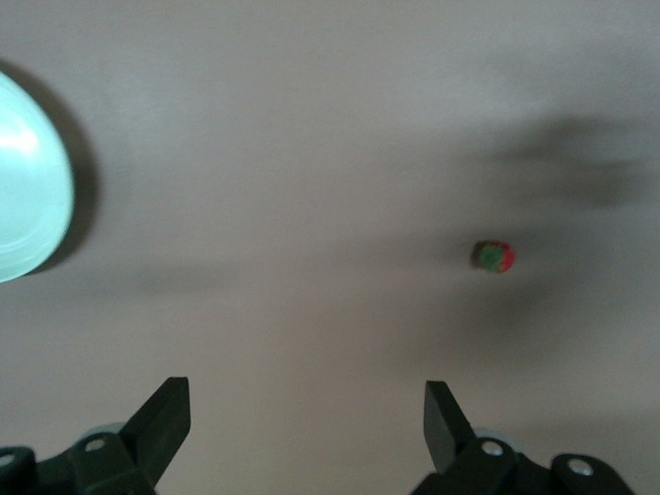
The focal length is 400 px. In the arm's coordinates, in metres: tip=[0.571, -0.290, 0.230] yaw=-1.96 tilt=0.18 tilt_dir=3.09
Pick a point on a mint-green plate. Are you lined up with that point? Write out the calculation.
Mint-green plate: at (35, 167)
Spot straight below the gripper: (308, 254)
Error right in the picture ≈ -0.236 m
Error up in the picture ≈ 0.089 m
Picture right, in the arm's axes = (cos(yaw), sin(yaw)) = (cos(-1.96), sin(-1.96)) = (-0.379, -0.925)
Picture up, in the arm's axes = (-sin(yaw), cos(yaw)) = (0.925, -0.379)
Move = error right × picture right + error up × picture up = -0.236 × (-0.379, -0.925) + 0.089 × (0.925, -0.379) = (0.172, 0.185) m
Goal = tip + move = (0.571, -0.290) + (0.172, 0.185) = (0.743, -0.105) m
Distance to move = √(0.172² + 0.185²) = 0.253 m
Lined up (within 0.02 m)? 0.253 ≥ 0.02, so no
